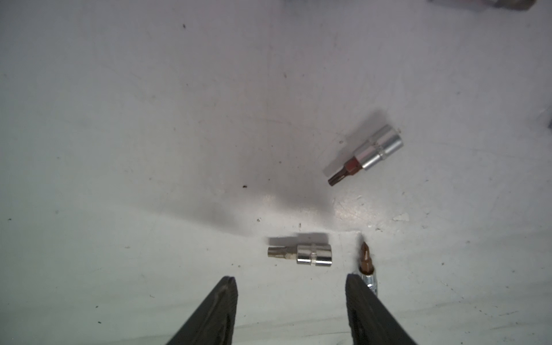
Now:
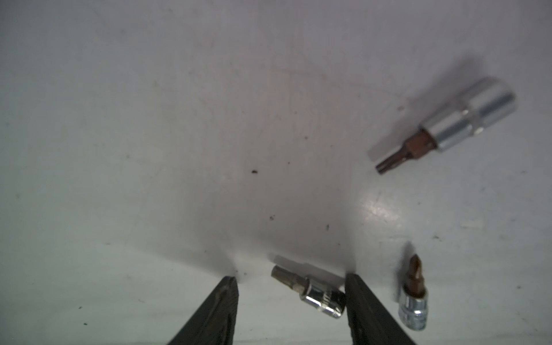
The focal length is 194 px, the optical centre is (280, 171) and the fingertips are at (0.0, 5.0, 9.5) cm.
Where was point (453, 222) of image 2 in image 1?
[388, 217]
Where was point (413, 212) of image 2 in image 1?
[359, 210]
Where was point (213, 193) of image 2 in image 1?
[214, 203]
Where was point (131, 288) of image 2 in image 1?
[144, 285]
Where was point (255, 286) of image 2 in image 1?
[248, 275]
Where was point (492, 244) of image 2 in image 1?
[417, 232]
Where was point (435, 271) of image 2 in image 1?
[382, 254]
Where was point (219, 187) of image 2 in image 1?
[218, 199]
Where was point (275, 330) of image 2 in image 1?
[266, 313]
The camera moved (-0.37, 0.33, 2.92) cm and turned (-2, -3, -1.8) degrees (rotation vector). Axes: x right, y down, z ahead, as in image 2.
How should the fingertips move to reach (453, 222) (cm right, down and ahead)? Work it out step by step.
In image 1: (388, 217)
Lens distortion: small
Without the rotation = (388, 217) rotated by (2, 3, 1.8) degrees = (399, 215)
Disparity in x = 399 - 453 = -54 px
Pixels from centre = 399 - 280 = 119 px
Depth = (focal length * move right - pixels from centre * move ahead) / disparity = (194 * (-0.37) - 119 * 2.92) / (-54) = (-71.78 - 347.48) / (-54) = -419.26 / (-54) = 7.8 cm
Right of the camera = (x - centre x) * depth / focal length = (453 - 280) * 7.8 / 194 = 7.0 cm
Down from the camera = (y - centre y) * depth / focal length = (222 - 171) * 7.8 / 194 = 2.1 cm
From the fingertips = (right, down, depth) - fingertips = (7.0, 2.1, 7.8) - (0.0, 5.0, 9.5) = (7.0, -2.9, -1.7) cm
Between the fingers? no
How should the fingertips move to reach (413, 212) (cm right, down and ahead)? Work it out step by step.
In image 1: (359, 210)
Lens distortion: small
Without the rotation = (359, 210) rotated by (2, 3, 1.8) degrees = (369, 206)
Disparity in x = 369 - 413 = -44 px
Pixels from centre = 369 - 280 = 89 px
Depth = (focal length * move right - pixels from centre * move ahead) / disparity = (194 * (-0.37) - 89 * 2.92) / (-44) = (-71.78 - 259.88) / (-44) = -331.66 / (-44) = 7.5 cm
Right of the camera = (x - centre x) * depth / focal length = (413 - 280) * 7.5 / 194 = 5.1 cm
Down from the camera = (y - centre y) * depth / focal length = (212 - 171) * 7.5 / 194 = 1.6 cm
From the fingertips = (right, down, depth) - fingertips = (5.1, 1.6, 7.5) - (0.0, 5.0, 9.5) = (5.1, -3.4, -2.0) cm
Between the fingers? no
